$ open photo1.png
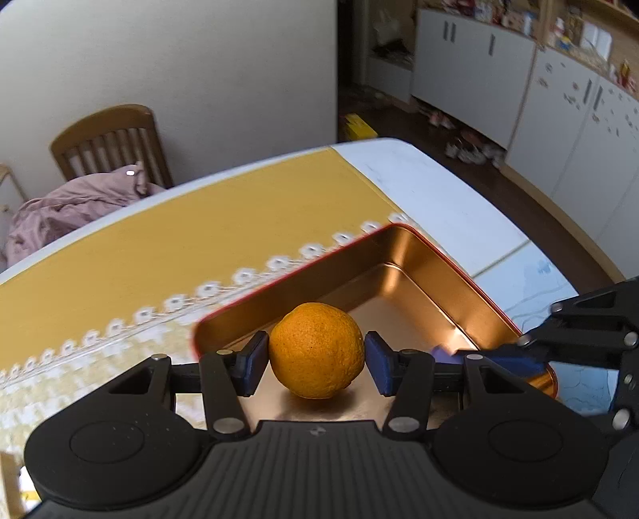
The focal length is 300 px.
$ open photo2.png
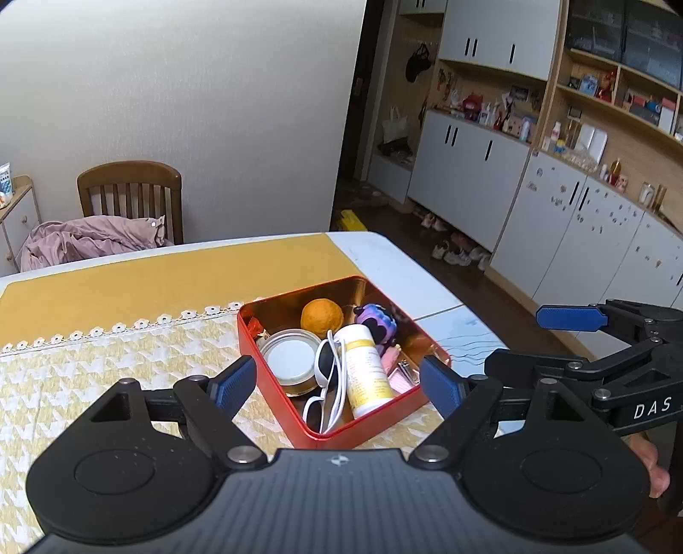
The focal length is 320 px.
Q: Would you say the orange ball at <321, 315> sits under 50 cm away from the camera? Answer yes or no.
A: yes
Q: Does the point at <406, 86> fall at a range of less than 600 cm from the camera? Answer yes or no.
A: yes
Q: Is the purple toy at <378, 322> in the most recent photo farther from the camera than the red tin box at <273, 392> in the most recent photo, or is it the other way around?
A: The more distant is the purple toy.
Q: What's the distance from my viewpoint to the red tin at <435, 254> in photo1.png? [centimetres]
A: 21.3 cm.
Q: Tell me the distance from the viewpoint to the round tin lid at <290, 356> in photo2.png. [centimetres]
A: Roughly 33.5 cm from the viewpoint.
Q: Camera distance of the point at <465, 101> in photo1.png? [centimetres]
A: Close to 166.1 cm.
